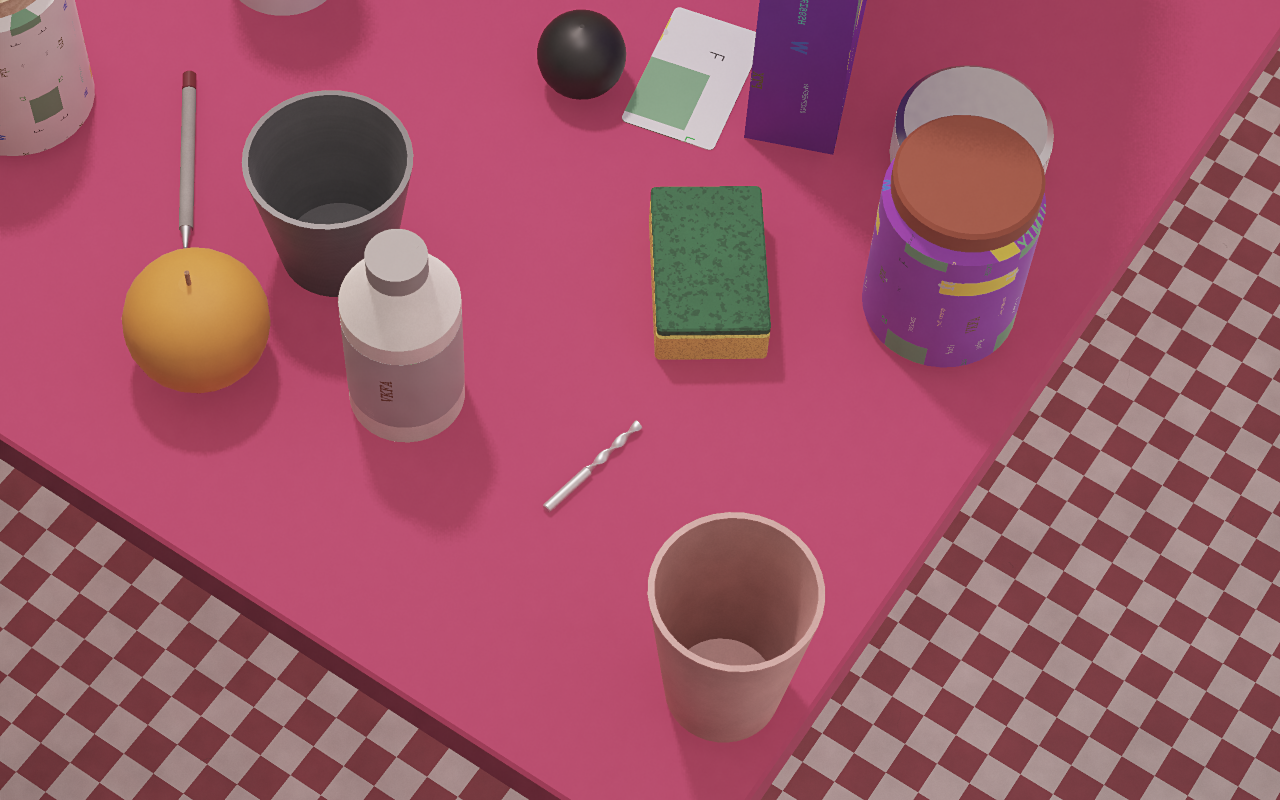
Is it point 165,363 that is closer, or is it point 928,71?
point 165,363

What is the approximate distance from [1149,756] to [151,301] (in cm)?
109.7

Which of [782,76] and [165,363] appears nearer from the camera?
[165,363]

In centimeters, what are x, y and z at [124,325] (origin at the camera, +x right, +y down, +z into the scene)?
(-25.7, -3.7, 132.7)

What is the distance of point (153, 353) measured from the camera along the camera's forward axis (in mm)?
1314

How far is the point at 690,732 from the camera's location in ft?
4.177

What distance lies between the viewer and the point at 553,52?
142.9cm

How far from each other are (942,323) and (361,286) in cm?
29.4

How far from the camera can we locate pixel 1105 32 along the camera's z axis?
1.499 metres

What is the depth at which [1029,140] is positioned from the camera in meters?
1.416

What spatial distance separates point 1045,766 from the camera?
6.970 feet

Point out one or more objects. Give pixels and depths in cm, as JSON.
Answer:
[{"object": "pen", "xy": [187, 156], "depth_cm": 142.5}, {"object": "bottle", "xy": [402, 339], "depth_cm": 127.1}]

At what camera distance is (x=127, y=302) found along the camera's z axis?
1326 mm

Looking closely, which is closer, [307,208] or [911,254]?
[911,254]

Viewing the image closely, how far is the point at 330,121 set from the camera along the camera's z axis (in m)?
1.372

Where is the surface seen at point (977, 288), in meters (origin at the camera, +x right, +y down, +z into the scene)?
(0.166, -0.055, 1.313)

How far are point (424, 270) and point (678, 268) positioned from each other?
0.554 ft

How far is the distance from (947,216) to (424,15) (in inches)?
14.21
